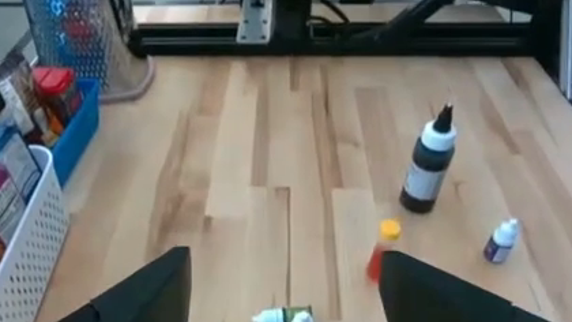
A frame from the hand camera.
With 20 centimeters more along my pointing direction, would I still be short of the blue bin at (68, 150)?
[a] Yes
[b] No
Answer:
a
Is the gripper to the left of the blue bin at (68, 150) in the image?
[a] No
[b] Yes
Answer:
a
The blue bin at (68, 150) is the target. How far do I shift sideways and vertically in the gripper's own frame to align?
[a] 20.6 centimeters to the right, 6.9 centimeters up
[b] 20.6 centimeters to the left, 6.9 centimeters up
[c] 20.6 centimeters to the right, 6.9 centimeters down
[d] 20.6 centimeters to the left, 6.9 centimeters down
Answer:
d
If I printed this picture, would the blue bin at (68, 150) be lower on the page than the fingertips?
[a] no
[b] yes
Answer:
a
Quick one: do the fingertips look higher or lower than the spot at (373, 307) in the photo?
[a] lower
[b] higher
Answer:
b
